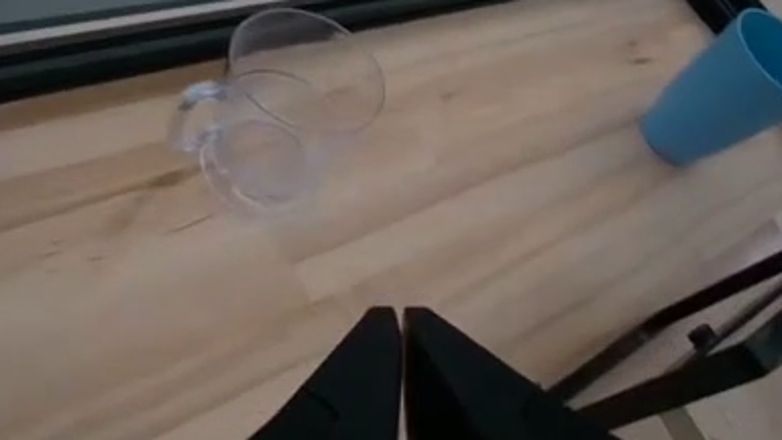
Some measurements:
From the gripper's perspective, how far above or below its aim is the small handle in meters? Up: 0.017 m.
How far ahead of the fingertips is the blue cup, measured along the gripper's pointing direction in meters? 0.342 m.
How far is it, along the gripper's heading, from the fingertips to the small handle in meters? 0.189 m.
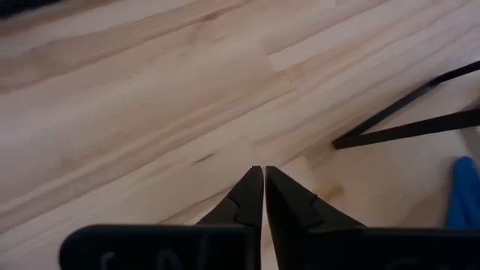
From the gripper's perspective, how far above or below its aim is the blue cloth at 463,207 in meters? Down: 0.134 m.
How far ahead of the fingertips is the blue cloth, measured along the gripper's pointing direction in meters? 0.164 m.
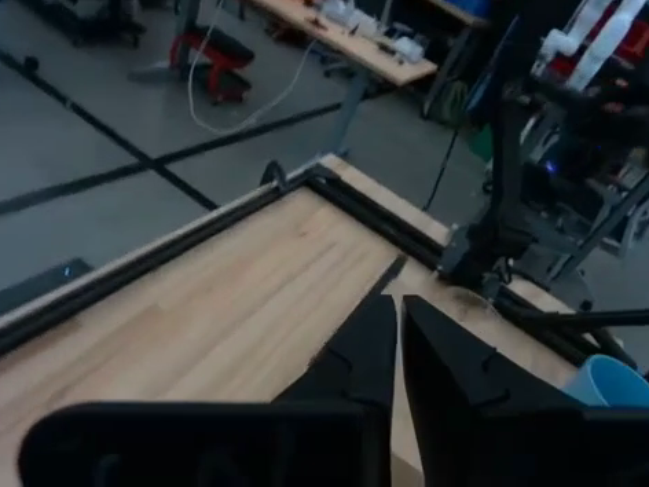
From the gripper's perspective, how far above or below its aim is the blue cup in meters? Down: 0.164 m.
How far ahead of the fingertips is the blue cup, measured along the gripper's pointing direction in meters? 0.191 m.
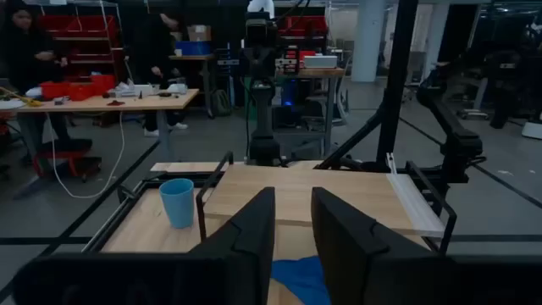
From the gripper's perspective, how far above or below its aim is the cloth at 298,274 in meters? Down: 0.325 m.
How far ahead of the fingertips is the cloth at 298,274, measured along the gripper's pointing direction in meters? 0.307 m.
